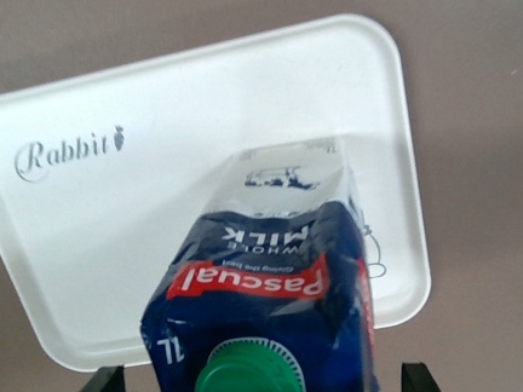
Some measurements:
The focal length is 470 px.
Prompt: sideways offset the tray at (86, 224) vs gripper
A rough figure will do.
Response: 0.14 m to the left

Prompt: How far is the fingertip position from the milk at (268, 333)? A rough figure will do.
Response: 0.04 m

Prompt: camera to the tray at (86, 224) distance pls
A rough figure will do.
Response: 0.34 m

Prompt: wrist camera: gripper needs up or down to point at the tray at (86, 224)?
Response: Up

